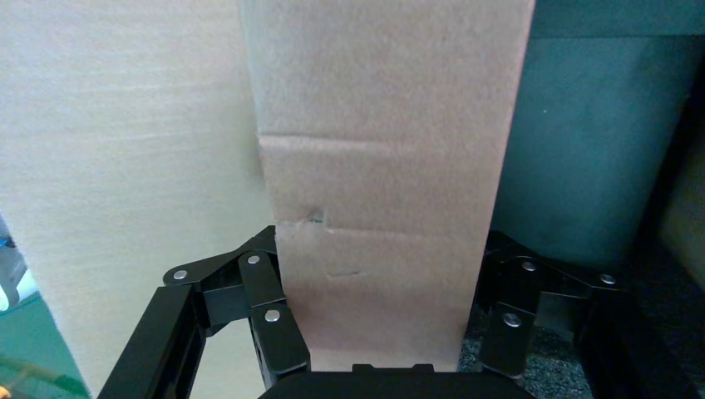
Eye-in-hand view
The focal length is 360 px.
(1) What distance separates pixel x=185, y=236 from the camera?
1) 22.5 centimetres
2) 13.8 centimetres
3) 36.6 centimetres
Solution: 1) 22.5 centimetres
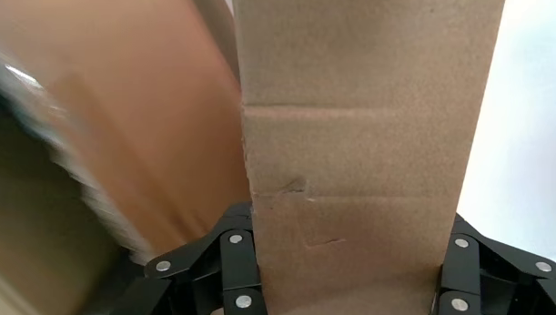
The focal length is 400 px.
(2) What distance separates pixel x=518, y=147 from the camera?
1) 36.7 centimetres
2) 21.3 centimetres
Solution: 1) 36.7 centimetres
